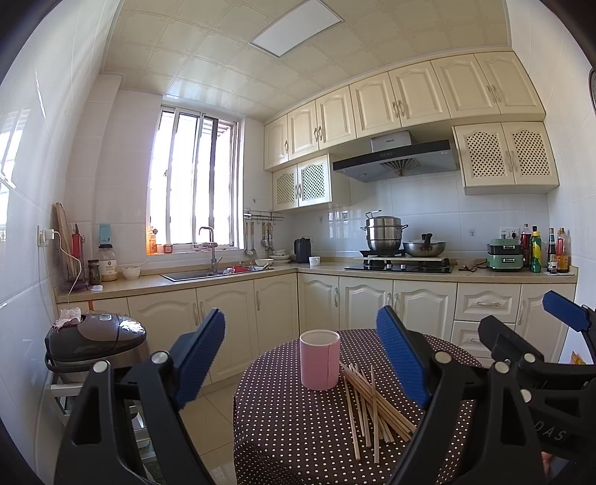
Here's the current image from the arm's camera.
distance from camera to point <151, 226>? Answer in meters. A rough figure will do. 1.61m.
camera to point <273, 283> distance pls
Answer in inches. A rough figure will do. 67in.
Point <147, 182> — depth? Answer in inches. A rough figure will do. 60in.
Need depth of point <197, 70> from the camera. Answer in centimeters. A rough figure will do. 127cm.
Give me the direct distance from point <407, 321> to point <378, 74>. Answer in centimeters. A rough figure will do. 185cm.
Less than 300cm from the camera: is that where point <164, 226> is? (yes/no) Yes.
